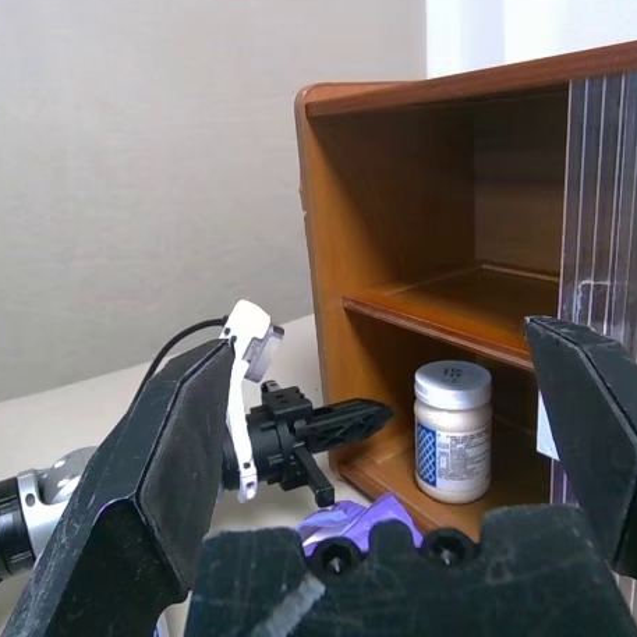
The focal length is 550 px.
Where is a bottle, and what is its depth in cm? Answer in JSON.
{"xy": [452, 389], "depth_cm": 37.9}
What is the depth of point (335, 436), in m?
0.376
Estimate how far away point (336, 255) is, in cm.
42.8
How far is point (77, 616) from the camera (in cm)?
6.1
